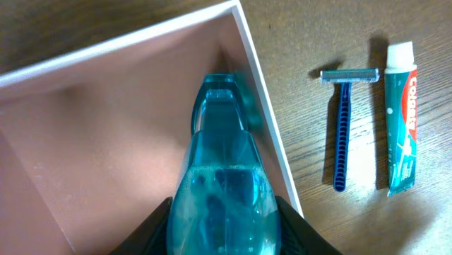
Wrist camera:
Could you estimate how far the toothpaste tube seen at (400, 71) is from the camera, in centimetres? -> The toothpaste tube seen at (400, 71) is at a depth of 19.4 cm.
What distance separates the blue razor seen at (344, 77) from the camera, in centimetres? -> The blue razor seen at (344, 77) appears at a camera distance of 19.5 cm.
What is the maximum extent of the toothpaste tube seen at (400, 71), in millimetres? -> Taking its longest dimension, the toothpaste tube seen at (400, 71) measures about 143 mm.
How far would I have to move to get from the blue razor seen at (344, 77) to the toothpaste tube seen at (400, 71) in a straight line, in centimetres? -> In the real scene, the blue razor seen at (344, 77) and the toothpaste tube seen at (400, 71) are separated by 4.9 cm, point to point.
